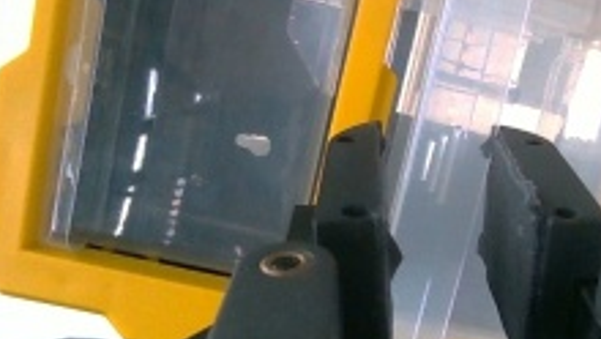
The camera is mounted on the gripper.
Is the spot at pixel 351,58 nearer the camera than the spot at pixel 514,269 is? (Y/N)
N

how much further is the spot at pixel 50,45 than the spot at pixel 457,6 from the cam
about 8 centimetres

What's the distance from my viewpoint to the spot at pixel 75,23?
about 19 centimetres

